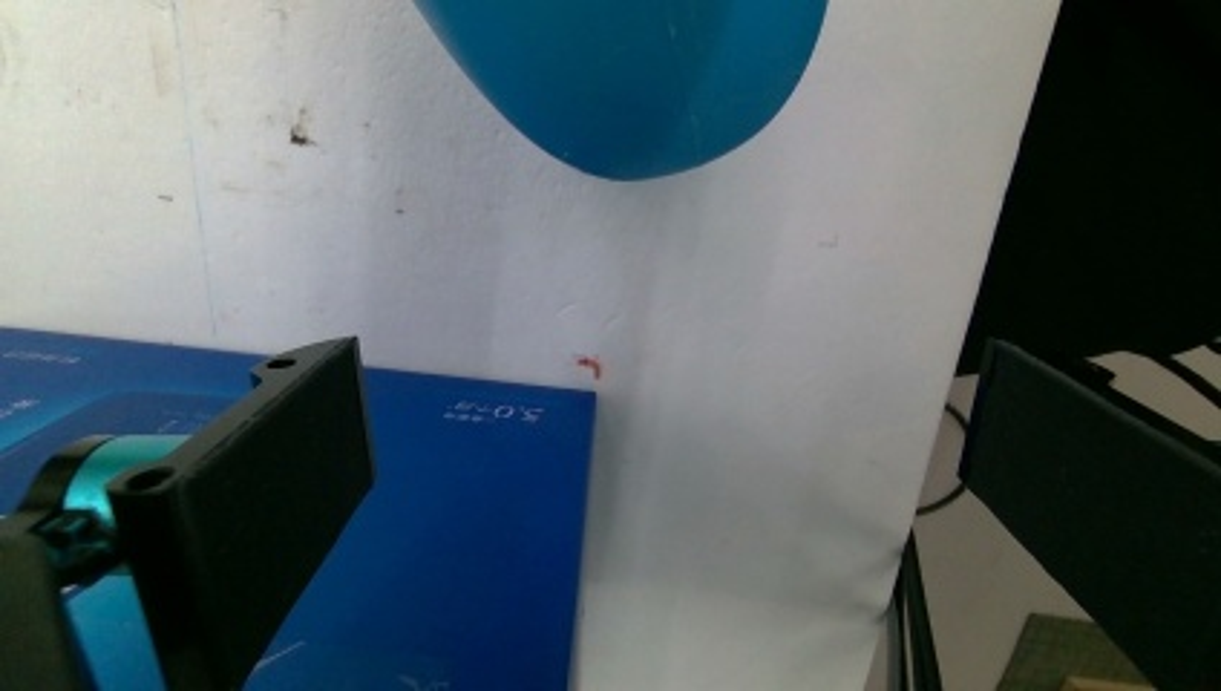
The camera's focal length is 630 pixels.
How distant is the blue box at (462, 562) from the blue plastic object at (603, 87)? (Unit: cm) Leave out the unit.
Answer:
12.2
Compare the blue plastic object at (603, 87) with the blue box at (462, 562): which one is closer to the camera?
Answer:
blue plastic object
